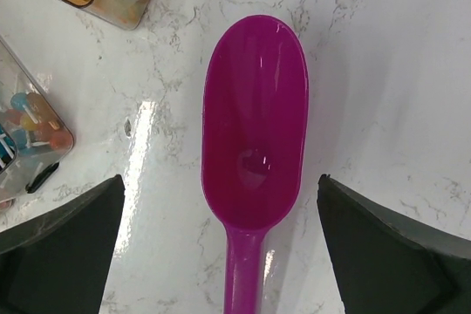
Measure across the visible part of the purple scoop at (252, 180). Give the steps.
Real size ≈ 5.8 cm
Opposite edges: (201, 179), (300, 182)
Apparent size = √((300 − 201)² + (182 − 179)²) = 99 px
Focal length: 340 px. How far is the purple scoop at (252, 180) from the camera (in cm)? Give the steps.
Distance = focal length × real size ÷ apparent size = 340 × 5.8 ÷ 99 = 19.9 cm
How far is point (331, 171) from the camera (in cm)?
23.0
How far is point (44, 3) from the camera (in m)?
0.26
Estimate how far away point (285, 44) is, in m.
0.18
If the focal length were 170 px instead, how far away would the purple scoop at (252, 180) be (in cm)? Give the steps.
Distance = focal length × real size ÷ apparent size = 170 × 5.8 ÷ 99 = 10.0 cm
